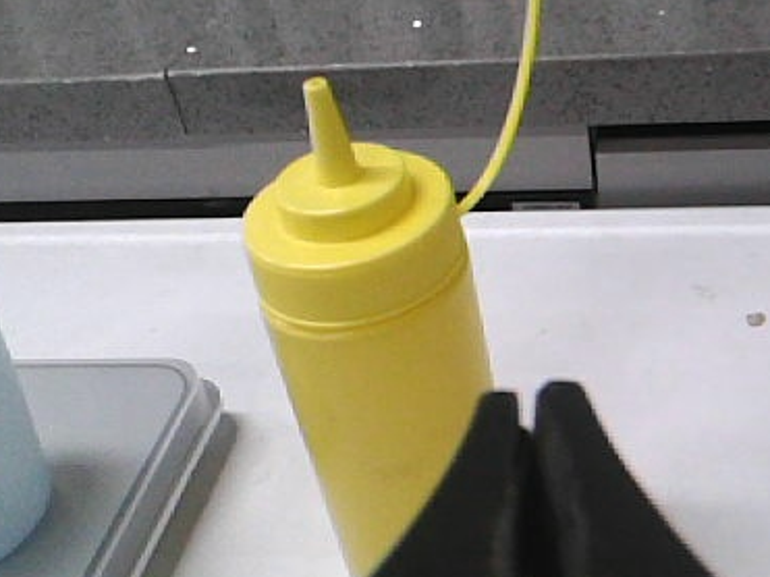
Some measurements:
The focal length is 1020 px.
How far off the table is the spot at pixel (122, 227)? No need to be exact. Its height is 0in.
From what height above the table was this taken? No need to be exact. The camera is at 13in.
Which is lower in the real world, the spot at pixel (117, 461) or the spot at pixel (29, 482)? The spot at pixel (117, 461) is lower.
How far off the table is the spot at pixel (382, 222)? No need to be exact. Its height is 6in.
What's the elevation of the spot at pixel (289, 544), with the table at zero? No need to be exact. Its height is 0in.
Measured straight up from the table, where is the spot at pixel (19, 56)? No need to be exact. Its height is 4in.
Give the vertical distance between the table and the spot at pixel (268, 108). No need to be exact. Its height is 3in.
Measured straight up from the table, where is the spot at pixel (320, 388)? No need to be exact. Its height is 5in.
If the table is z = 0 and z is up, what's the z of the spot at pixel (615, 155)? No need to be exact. Its height is 1in.
